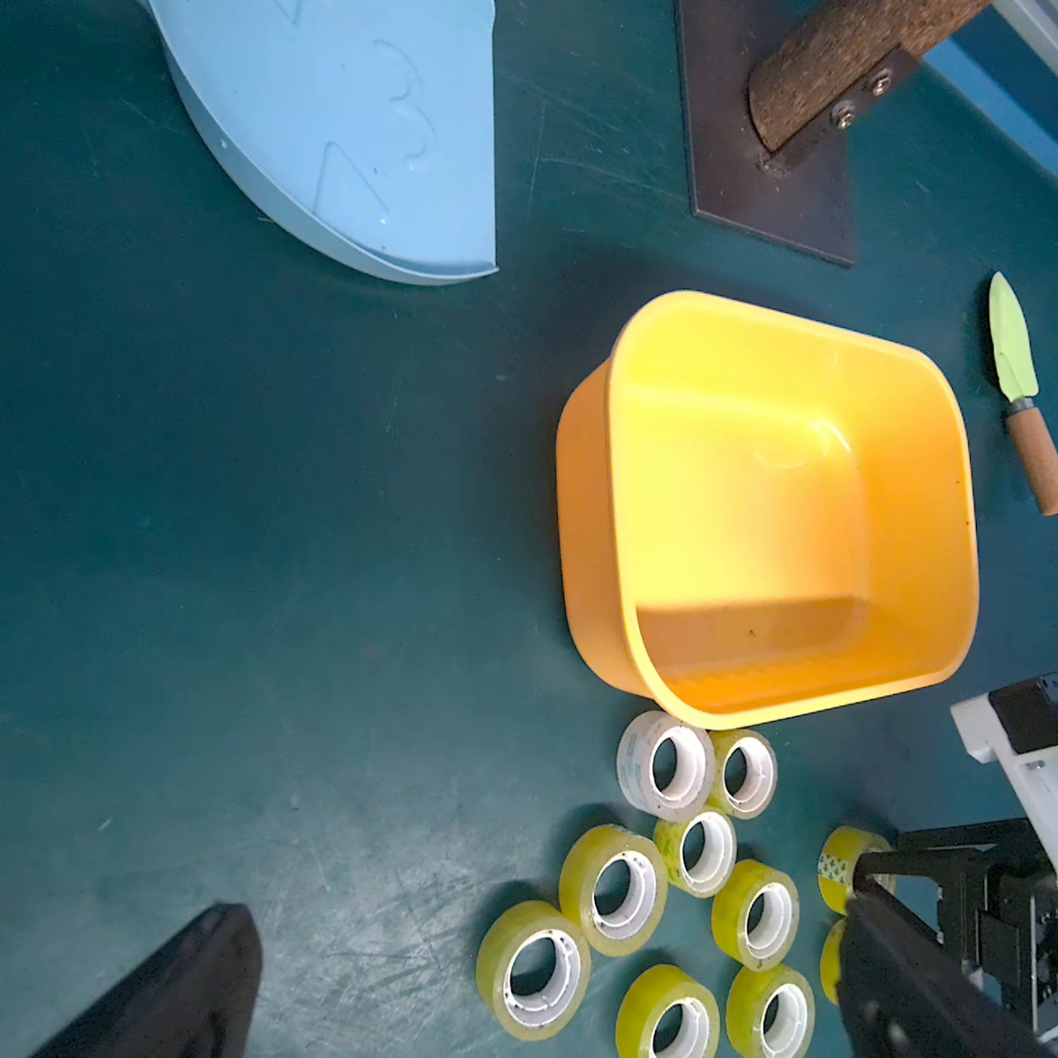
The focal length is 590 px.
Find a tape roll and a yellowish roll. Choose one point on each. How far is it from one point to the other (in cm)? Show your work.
Tape roll: at (532, 1016), depth ≈ 23.6 cm
Yellowish roll: at (756, 945), depth ≈ 29.9 cm
Gap across the image ≈ 11.2 cm
Depth gap = 29.9 - 23.6 = 6.3 cm
Distance = sqrt(gap across the image^2 + depth gap^2) = sqrt(11.2^2 + 6.3^2) = 12.9 cm
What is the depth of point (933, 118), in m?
0.449
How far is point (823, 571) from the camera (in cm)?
35.2
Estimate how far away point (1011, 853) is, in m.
0.295
